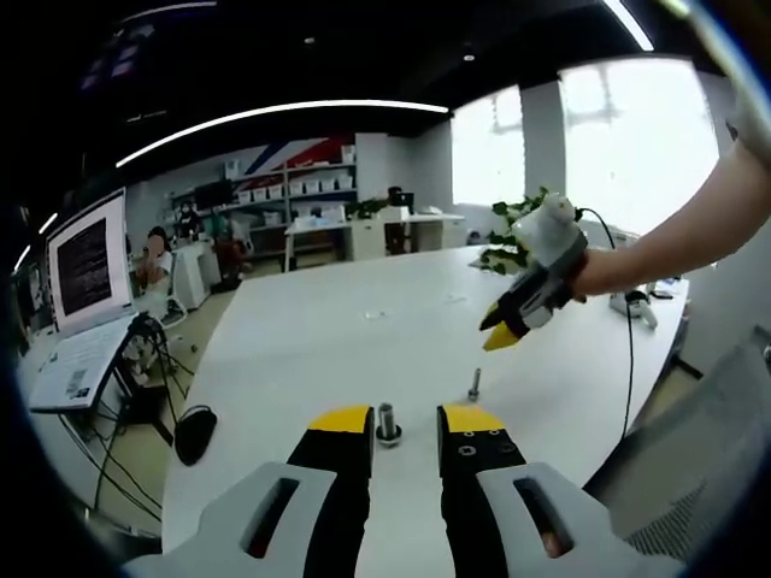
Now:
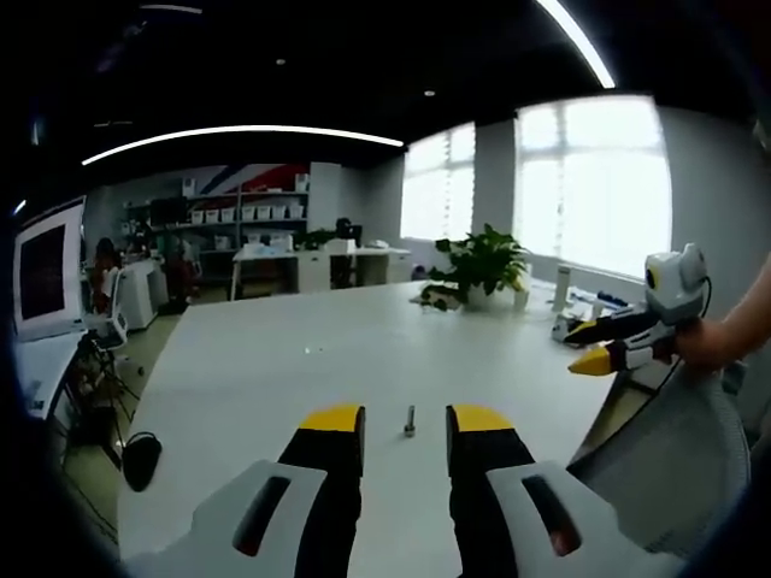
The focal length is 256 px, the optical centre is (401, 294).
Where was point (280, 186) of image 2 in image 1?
[326, 159]
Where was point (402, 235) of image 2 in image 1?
[455, 200]
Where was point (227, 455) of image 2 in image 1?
[286, 423]
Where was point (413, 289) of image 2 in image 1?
[471, 254]
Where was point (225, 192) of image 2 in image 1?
[271, 170]
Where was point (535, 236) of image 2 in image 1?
[589, 201]
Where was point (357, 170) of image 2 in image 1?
[403, 138]
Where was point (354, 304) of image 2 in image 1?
[413, 269]
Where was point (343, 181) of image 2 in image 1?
[391, 149]
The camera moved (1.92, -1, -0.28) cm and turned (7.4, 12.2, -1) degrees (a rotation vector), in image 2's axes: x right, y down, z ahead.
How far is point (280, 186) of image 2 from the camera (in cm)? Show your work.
Match in image 1: (326, 159)
Lens distortion: too large to triangulate
Depth by eye: about 472.4 cm
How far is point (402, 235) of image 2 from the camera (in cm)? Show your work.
Match in image 1: (455, 200)
Lens distortion: small
With the camera's turn undone = (455, 200) rotated by (-7.4, -12.2, 1) degrees = (400, 238)
Parallax in y = 238 - 235 = 3 px, too small to triangulate
Depth by eye: about 448.3 cm
